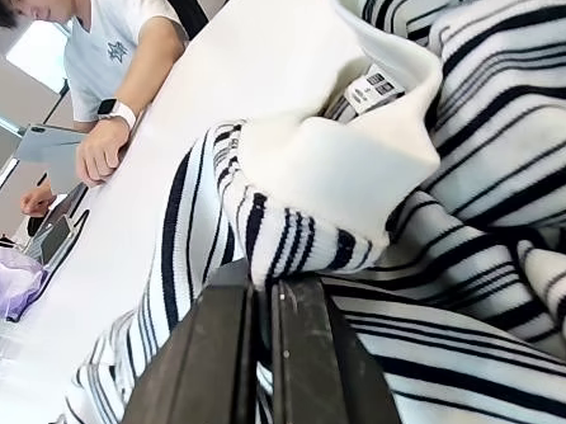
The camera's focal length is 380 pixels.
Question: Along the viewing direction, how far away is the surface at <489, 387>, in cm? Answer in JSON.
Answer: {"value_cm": 8}

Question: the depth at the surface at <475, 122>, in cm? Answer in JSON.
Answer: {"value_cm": 10}

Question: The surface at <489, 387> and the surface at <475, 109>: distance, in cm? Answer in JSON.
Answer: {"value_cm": 7}

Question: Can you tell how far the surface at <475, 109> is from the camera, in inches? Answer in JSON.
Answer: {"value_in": 4}

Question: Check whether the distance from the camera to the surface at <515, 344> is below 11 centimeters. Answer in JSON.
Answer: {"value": true}

